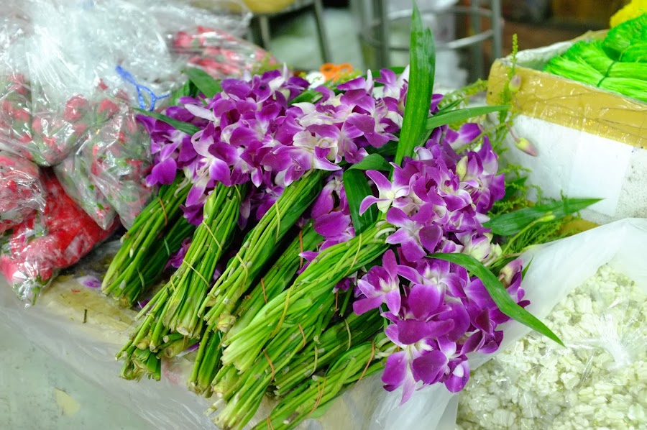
the green leaf @ 418,88 est. width (millimeters) ... 24
longest side of the green leaf @ 418,88 (millimeters) ... 166
length of the long narrow leaf @ 498,293 (millimeters) ... 148
the bouquet wrapped in plastic @ 110,167 vs the single orchid bloom @ 379,287 nearer ... single orchid bloom
